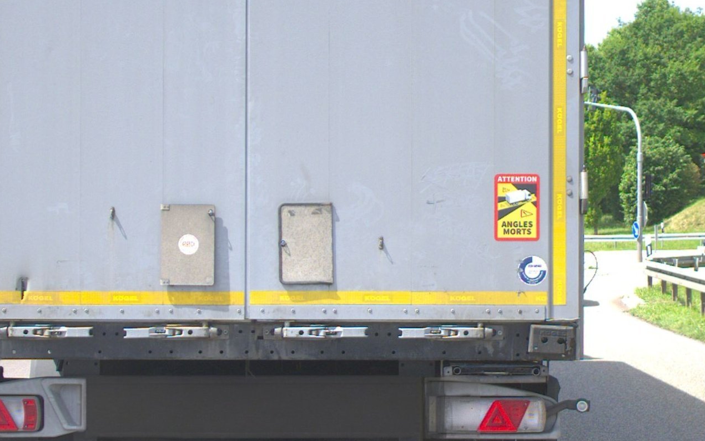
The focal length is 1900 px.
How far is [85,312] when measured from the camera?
703 centimetres

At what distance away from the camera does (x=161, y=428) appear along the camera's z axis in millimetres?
7316

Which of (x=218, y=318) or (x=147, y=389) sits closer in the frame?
(x=218, y=318)

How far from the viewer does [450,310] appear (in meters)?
7.04

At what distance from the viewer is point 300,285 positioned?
731cm

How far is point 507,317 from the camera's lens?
23.2 feet

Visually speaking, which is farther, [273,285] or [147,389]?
[147,389]

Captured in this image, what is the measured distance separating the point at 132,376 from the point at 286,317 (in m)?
1.55

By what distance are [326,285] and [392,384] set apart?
2177mm

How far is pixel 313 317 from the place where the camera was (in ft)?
23.2

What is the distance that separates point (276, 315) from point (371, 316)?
0.35 metres

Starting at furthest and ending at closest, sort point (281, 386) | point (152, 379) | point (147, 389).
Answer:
point (281, 386) → point (152, 379) → point (147, 389)

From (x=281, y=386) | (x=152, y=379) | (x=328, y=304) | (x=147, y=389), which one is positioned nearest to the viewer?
(x=328, y=304)

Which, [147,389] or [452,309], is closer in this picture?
[452,309]

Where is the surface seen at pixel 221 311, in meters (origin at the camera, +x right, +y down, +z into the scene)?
(-0.49, 0.33, 7.04)

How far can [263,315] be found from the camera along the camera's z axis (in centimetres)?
706

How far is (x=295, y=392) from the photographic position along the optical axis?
11.3 m

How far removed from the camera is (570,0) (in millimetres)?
7072

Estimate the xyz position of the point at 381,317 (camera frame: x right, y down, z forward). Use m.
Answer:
(0.11, 0.36, 7.05)

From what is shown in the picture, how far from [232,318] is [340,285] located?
1.58 feet

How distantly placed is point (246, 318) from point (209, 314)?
0.14m

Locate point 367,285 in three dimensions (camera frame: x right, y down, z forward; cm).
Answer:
(6, 25, 727)

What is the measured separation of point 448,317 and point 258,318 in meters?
0.71
